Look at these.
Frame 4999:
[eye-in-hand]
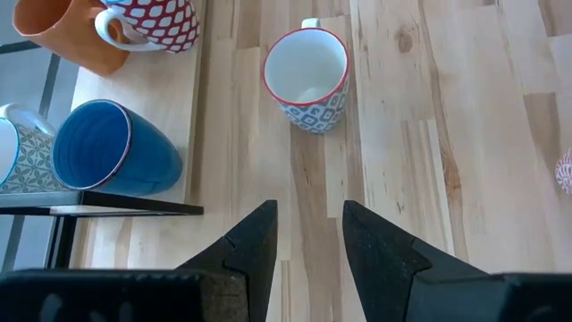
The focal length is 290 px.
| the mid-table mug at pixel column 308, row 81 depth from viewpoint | 36.0 cm |
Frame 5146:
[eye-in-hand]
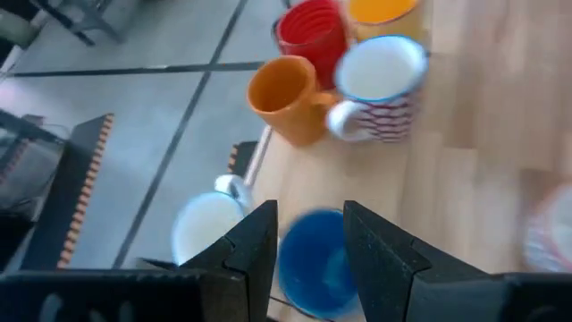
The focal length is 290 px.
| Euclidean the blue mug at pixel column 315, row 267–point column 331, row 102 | 17.2 cm |
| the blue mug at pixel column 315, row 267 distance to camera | 26.9 cm |
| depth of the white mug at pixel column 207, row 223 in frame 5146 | 28.9 cm |
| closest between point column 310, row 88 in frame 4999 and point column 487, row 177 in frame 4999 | point column 487, row 177 in frame 4999 |
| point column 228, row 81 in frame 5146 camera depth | 193.8 cm |
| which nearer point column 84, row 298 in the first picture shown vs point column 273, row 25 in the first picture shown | point column 84, row 298 in the first picture shown |
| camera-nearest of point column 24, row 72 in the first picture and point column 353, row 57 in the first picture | point column 353, row 57 in the first picture |
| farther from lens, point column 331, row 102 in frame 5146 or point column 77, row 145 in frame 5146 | point column 77, row 145 in frame 5146 |
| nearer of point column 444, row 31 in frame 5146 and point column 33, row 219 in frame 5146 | point column 444, row 31 in frame 5146 |
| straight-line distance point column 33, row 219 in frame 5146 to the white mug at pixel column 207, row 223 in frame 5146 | 263.0 cm |
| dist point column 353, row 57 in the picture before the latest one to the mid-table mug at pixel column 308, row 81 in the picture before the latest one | 7.7 cm |
